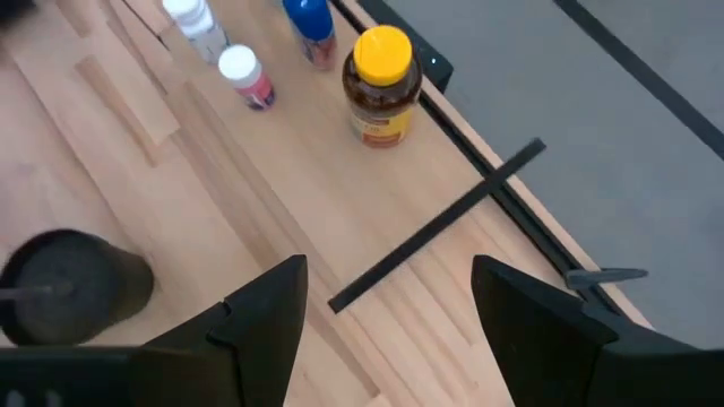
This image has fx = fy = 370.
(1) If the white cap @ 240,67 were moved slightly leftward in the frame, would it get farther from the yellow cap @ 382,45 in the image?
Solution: yes
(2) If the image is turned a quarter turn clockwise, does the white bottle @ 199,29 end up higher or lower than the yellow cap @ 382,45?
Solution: higher
